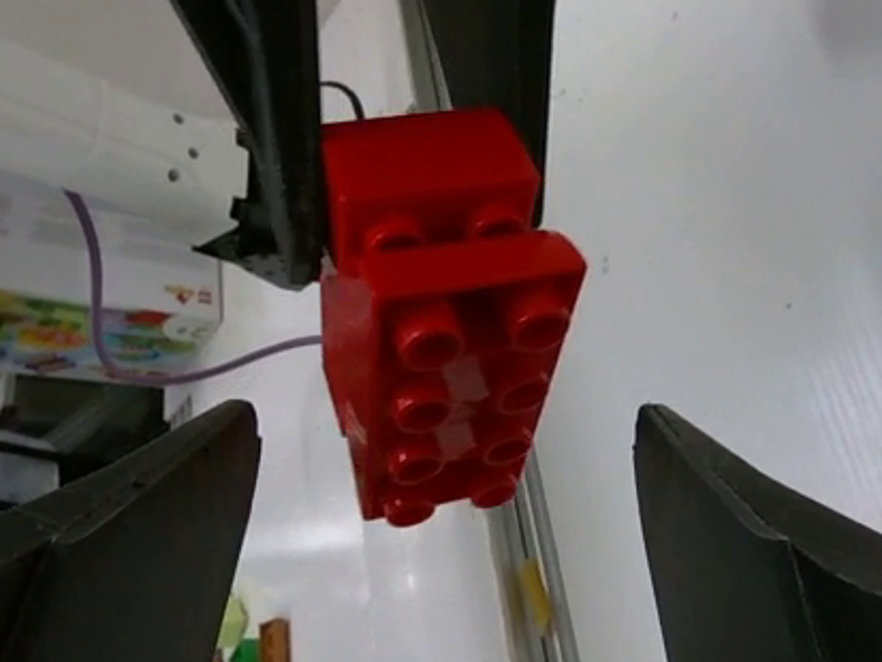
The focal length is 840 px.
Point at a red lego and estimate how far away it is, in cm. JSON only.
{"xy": [449, 297], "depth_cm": 11.7}
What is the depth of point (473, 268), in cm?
11.9
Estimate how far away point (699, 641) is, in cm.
10.1
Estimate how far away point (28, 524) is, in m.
0.09
